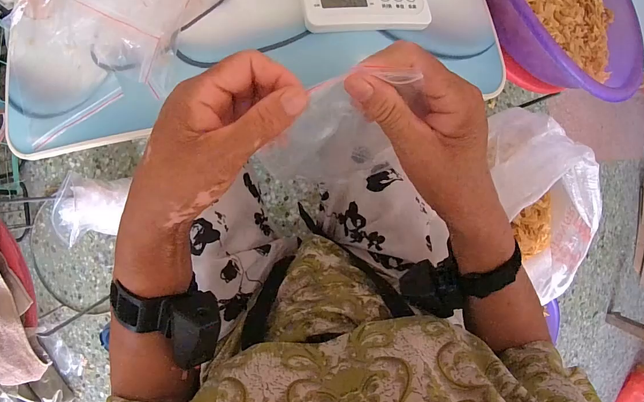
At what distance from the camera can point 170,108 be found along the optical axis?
0.623ft

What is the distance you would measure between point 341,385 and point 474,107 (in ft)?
0.69

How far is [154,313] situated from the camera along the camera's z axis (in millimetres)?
232

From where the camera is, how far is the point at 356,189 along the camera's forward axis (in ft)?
1.38

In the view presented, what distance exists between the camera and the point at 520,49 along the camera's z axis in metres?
0.41

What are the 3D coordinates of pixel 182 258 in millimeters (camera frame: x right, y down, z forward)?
(-100, 42, 240)

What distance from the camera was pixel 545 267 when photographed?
52.7 centimetres

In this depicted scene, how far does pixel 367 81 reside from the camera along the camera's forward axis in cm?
19.8

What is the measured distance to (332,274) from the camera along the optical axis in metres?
0.38

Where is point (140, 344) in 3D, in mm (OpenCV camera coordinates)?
(-139, 117, 237)

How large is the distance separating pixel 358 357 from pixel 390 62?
211 mm

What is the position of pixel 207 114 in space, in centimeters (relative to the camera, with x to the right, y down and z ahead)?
(-6.6, -5.0, 19.3)

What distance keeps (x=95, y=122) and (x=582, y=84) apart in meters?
0.57

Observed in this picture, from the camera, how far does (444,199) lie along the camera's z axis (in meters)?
0.22

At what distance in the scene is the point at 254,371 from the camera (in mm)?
242
